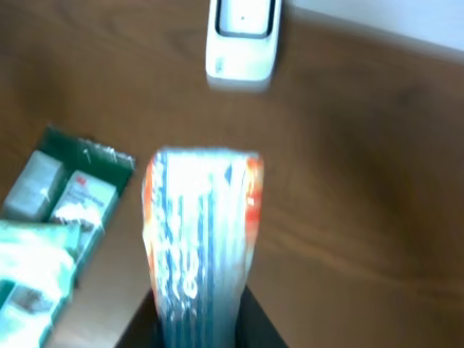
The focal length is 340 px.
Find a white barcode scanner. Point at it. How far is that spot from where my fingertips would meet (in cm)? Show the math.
Where the fingertips would meet: at (190, 314), depth: about 9.5 cm
White barcode scanner: at (242, 38), depth: about 42.3 cm
Ahead = object depth - fingertip depth = 42.3 - 9.5 = 32.8 cm
Right of the fingertips: about 6.3 cm
Down from the fingertips: about -22.0 cm
Distance = sqrt(ahead^2 + right^2 + down^2) = sqrt(32.8^2 + 6.3^2 + (-22.0)^2) = 40.0 cm
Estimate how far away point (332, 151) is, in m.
0.45
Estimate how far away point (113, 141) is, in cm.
46.9
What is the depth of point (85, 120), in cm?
47.8
